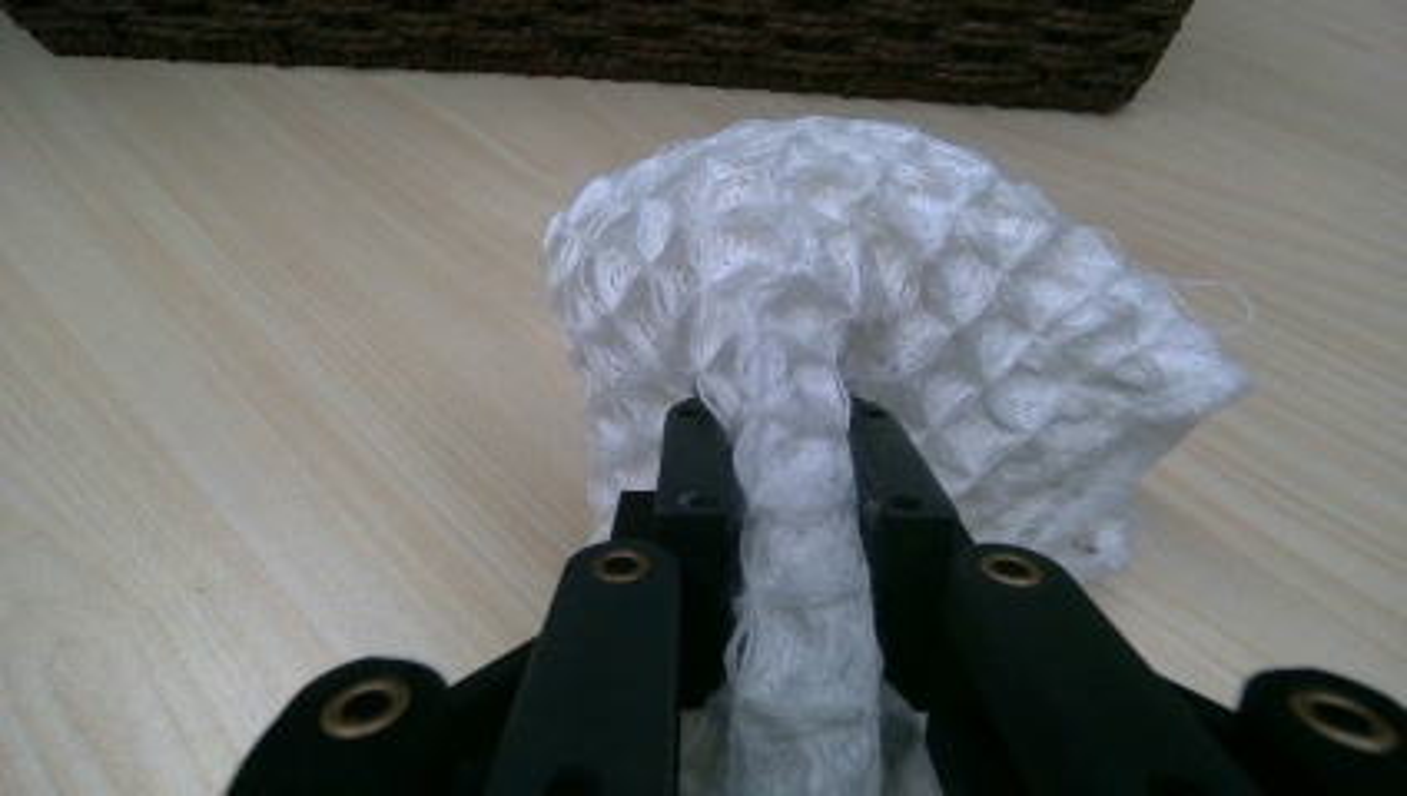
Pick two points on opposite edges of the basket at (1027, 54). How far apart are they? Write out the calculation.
Real size: about 36.3 cm
Opposite edges: (61, 54), (1159, 54)
Size in the image = 1159 - 61 = 1098 px
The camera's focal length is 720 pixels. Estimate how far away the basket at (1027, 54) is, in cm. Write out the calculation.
Depth = focal length * real size / size in the image = 720 * 36.3 / 1098 = 23.8 cm
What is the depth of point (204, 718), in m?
0.135
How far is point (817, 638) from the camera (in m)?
0.074
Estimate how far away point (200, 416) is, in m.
0.171
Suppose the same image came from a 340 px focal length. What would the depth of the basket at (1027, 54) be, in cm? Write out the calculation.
Depth = focal length * real size / size in the image = 340 * 36.3 / 1098 = 11.2 cm
